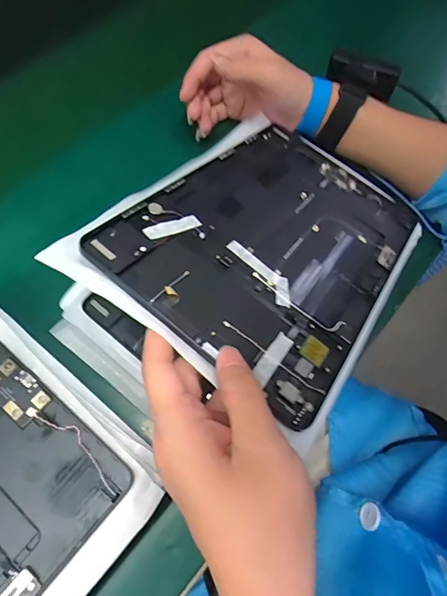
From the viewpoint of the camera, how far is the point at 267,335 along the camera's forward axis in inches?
9.51

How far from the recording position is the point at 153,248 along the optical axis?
249mm

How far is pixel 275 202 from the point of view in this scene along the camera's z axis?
0.33 meters

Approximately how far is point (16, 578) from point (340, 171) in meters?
0.38

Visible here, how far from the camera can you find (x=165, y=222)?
266 millimetres

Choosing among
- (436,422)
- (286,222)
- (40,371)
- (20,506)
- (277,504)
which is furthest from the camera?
(436,422)

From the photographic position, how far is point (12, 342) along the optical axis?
9.41 inches

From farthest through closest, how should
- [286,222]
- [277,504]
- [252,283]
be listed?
[286,222] > [252,283] > [277,504]

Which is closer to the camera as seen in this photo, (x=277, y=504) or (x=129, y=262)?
(x=277, y=504)

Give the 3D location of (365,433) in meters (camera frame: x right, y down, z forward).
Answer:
(0.158, 0.150, 0.443)

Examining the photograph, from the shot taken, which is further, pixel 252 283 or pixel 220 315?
pixel 252 283

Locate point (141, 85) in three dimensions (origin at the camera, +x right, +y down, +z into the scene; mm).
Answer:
(-188, -489, 919)

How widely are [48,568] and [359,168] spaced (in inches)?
15.49

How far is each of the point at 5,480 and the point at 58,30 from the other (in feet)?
3.42

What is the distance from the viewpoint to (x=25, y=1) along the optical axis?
898 mm

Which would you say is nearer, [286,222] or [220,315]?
[220,315]

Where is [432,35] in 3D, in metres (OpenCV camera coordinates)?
(0.236, -0.296, 0.450)

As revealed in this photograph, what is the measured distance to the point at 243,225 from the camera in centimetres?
30.0

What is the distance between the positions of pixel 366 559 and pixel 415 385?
4.158 ft

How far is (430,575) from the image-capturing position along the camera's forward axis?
210 millimetres

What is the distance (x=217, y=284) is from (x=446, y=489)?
0.22 metres

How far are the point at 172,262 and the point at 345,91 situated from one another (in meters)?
0.27

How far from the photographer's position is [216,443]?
177 millimetres
